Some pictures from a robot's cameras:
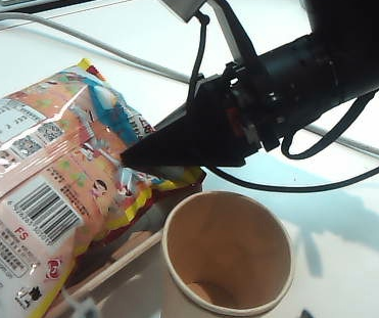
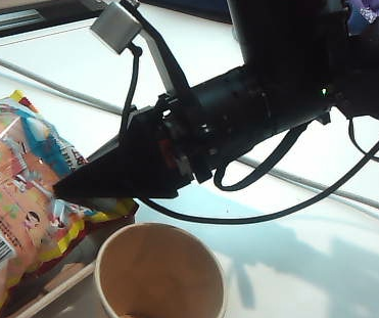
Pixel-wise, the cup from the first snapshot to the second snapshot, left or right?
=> left
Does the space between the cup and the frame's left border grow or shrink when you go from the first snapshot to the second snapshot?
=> shrink
